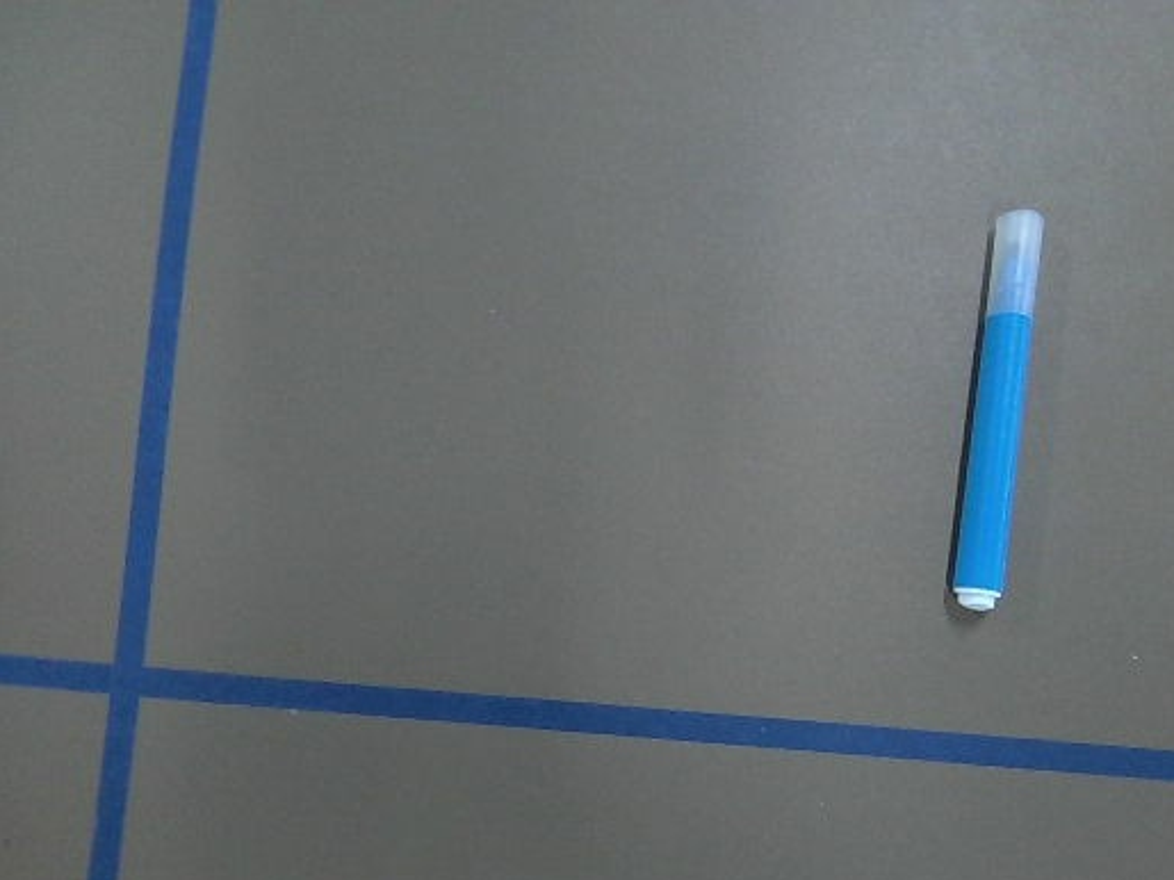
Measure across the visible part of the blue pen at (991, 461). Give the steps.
Real size ≈ 13.4 cm
Endpoints: (975, 610), (1020, 211)
Apparent size = √((1020 - 975)² + (610 - 211)²) = 402 px
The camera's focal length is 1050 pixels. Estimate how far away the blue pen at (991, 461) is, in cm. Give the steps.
Depth = focal length · real size / apparent size = 1050 · 13.4 / 402 = 35.0 cm
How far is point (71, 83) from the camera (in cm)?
37.1
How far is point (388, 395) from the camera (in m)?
0.360
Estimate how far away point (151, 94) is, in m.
0.370
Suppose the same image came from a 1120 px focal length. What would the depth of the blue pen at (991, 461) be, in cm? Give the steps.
Depth = focal length · real size / apparent size = 1120 · 13.4 / 402 = 37.3 cm
